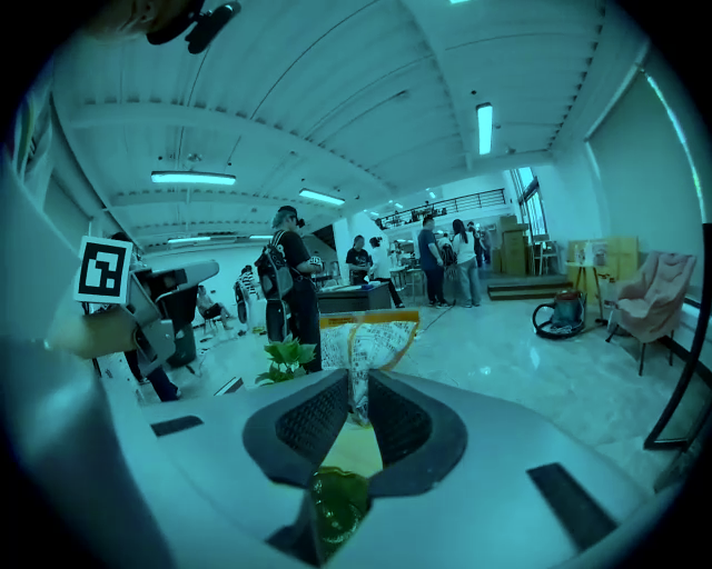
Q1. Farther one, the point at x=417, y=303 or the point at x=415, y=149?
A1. The point at x=417, y=303 is farther.

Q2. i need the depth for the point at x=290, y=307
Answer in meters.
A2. Looks like 1.32m.

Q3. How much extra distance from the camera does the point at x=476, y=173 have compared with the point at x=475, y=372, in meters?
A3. My estimate is 1.58m.

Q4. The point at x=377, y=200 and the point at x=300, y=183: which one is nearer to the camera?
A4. Closer: the point at x=300, y=183

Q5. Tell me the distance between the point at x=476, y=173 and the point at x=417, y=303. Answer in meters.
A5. Around 3.10m.

